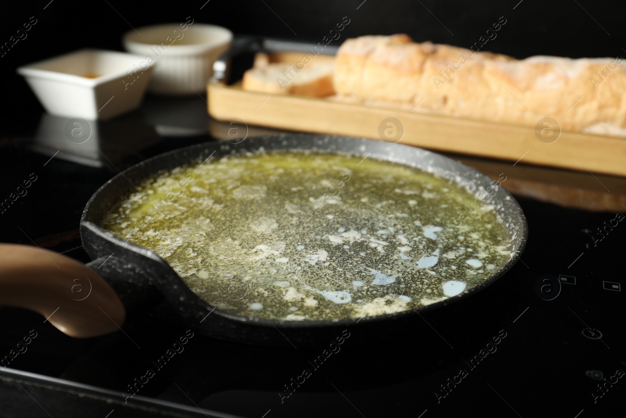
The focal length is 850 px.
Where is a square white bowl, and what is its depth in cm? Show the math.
Pixel: (93, 89)
Edge pixels: (28, 84), (148, 80)
Span in the image = sqrt((148 - 28)^2 + (84 - 80)^2) = 120 px
Physical span: about 9.2 cm
Depth = focal length * physical span / span in the image = 850 * 9.2 / 120 = 65.2 cm
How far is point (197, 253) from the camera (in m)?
0.454
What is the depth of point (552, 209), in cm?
53.9
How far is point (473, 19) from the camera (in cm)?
70.7
